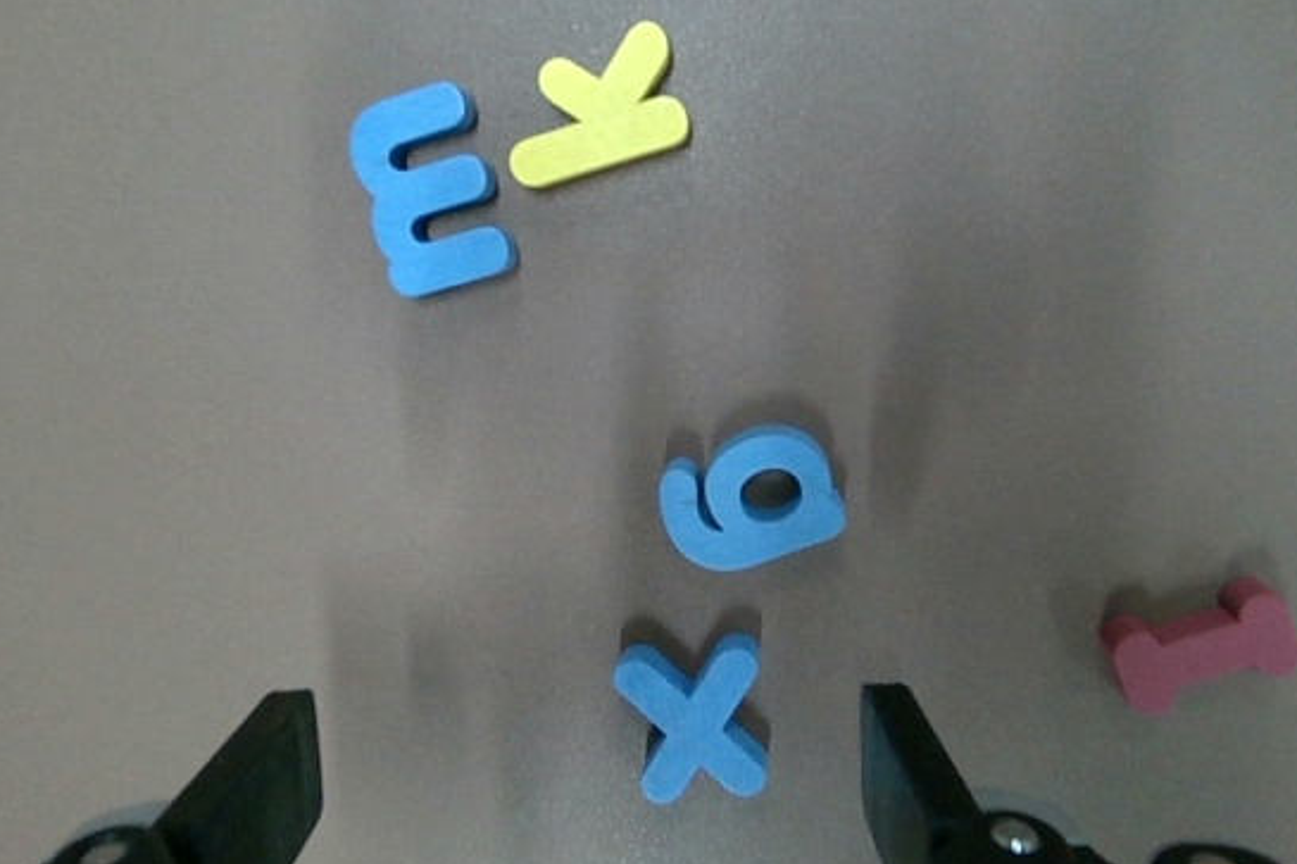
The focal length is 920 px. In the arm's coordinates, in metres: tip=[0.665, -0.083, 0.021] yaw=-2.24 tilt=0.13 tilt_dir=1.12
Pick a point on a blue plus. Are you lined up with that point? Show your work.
Blue plus: pixel (691, 712)
Spot straight below the gripper: (612, 643)
Error right in the image ≈ 0.016 m
Error up in the image ≈ -0.011 m
Image right, in the arm's axes = (cos(yaw), sin(yaw)) = (cos(-2.24), sin(-2.24)) = (-0.620, -0.784)
Image up, in the arm's axes = (-sin(yaw), cos(yaw)) = (0.784, -0.620)
Move = error right · image right + error up · image up = 0.016 · (-0.620, -0.784) + (-0.011) · (0.784, -0.620) = (-0.019, -0.006) m
Target = tip + move = (0.665, -0.083) + (-0.019, -0.006) = (0.646, -0.089) m
Length of the move = √((-0.019)² + (-0.006)²) = 0.01992 m
Lined up (within 0.02 m)? 0.01992 < 0.02, so yes
